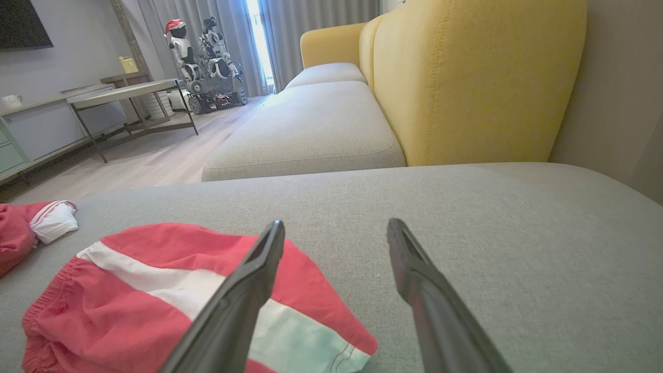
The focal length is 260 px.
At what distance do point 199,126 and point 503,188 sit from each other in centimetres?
277.3

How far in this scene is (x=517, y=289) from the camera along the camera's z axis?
0.223 m

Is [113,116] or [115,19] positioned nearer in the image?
[113,116]

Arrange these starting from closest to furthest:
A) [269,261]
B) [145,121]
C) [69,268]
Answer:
1. [269,261]
2. [69,268]
3. [145,121]

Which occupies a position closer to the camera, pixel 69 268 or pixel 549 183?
pixel 69 268

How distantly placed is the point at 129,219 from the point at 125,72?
315.6cm

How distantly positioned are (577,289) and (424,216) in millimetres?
156

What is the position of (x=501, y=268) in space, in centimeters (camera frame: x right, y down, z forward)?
(16.4, 5.9, 24.3)

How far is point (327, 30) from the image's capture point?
2550 mm

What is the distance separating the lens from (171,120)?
294.8cm

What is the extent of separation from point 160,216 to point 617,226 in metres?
0.608

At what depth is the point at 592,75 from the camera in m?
0.452

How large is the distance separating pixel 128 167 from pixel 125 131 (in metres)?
1.253

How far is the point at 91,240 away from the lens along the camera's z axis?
0.367m

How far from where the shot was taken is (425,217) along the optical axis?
0.316m

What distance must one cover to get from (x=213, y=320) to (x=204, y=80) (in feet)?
12.150

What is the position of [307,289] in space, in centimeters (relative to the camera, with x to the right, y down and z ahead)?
(-1.7, 6.0, 18.5)

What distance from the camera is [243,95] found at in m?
3.223

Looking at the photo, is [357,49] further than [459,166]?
Yes

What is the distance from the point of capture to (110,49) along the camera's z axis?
2.601 metres

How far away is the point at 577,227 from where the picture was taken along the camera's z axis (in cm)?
27.9

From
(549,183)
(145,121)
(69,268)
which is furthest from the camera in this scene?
(145,121)

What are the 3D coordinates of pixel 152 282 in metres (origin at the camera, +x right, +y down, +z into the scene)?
(-0.160, 0.066, 0.224)
